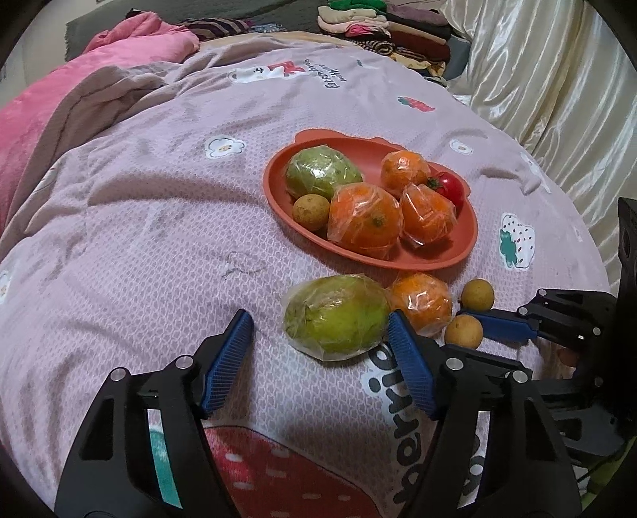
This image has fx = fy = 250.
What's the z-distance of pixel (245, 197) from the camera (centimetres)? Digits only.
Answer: 15.5
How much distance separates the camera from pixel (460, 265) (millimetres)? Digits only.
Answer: 154
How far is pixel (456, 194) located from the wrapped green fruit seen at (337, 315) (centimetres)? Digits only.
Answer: 13.1
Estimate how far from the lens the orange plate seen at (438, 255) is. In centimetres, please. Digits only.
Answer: 15.0
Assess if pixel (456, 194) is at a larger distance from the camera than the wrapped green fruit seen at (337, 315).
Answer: Yes.
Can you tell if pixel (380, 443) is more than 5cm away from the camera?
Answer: Yes.
